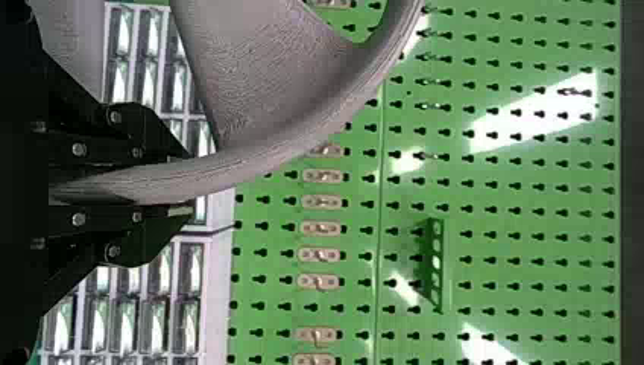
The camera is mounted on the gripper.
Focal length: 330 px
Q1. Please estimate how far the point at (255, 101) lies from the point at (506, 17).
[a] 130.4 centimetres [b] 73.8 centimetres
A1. b

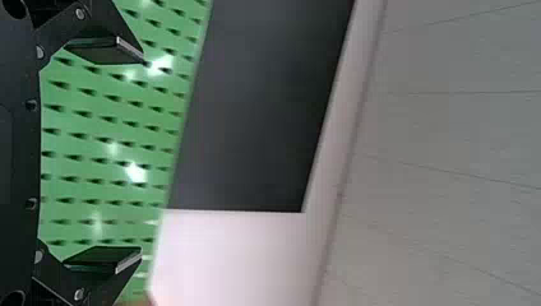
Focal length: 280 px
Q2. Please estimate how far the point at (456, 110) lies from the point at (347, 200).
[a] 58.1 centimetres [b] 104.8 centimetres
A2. a

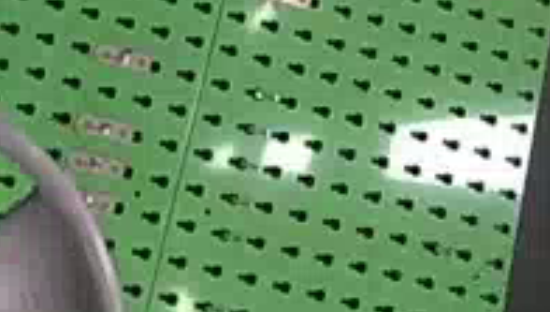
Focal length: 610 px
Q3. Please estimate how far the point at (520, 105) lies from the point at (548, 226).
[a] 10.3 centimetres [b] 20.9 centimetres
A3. b

